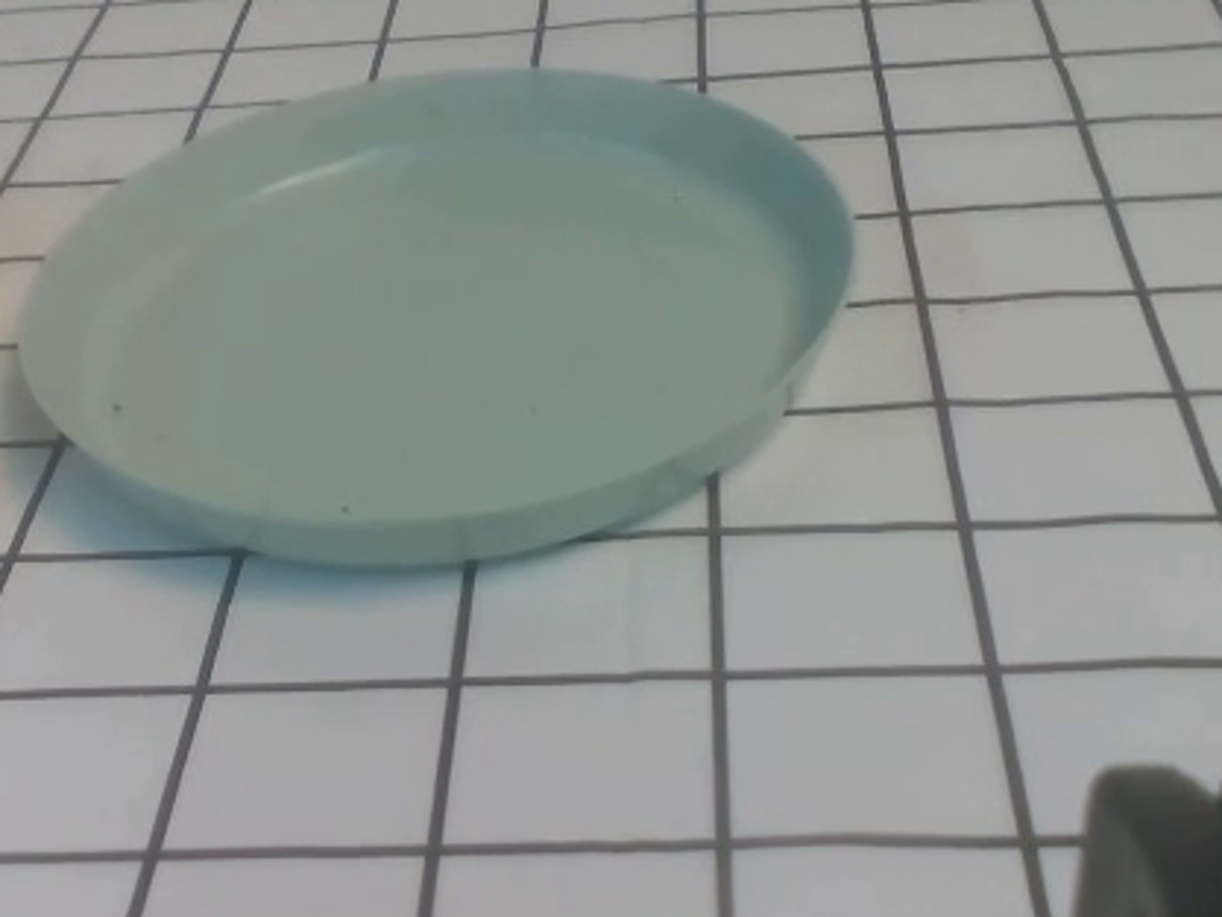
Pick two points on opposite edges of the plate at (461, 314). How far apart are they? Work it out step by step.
True size ≈ 18.4 cm
Edges: (21, 360), (844, 278)
Apparent size = √((844 − 21)² + (360 − 278)²) = 827 px
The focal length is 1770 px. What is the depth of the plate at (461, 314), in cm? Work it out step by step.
Distance from the camera = focal length × true size ÷ apparent size = 1770 × 18.4 ÷ 827 = 39.4 cm
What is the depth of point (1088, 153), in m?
0.460
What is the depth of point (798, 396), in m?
0.390
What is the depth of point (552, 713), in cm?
32.2
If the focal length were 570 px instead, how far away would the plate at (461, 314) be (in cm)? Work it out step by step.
Distance from the camera = focal length × true size ÷ apparent size = 570 × 18.4 ÷ 827 = 12.7 cm
